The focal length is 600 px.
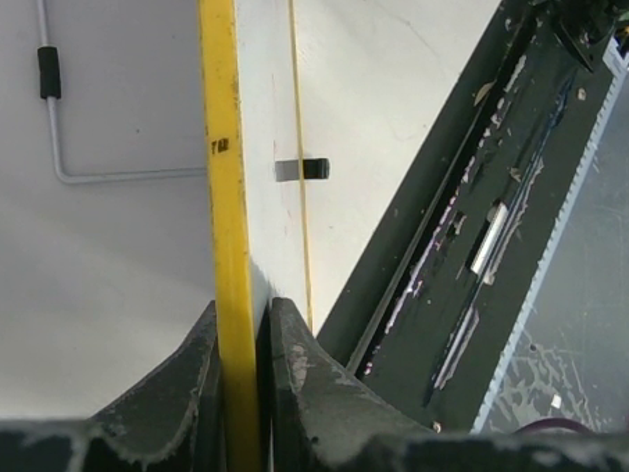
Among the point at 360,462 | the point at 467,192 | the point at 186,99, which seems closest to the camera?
the point at 360,462

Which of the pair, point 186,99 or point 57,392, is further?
point 186,99

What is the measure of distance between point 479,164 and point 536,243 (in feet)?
0.30

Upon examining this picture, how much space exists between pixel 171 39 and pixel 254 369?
295 millimetres

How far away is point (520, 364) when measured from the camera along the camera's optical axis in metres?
0.51

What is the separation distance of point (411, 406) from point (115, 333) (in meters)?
0.23

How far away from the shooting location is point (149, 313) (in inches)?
13.06

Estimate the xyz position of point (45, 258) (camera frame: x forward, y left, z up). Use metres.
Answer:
(0.300, 0.141, -0.012)

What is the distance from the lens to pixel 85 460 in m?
0.03

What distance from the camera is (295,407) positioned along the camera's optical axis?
8.1 centimetres

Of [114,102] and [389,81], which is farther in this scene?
[389,81]

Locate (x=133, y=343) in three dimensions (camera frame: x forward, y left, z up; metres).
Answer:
(0.325, 0.101, -0.060)

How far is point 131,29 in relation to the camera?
336 mm

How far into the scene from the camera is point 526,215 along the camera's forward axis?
1.752 feet

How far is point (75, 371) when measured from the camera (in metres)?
0.31

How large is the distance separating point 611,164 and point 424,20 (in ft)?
0.88

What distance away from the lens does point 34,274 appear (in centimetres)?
29.7
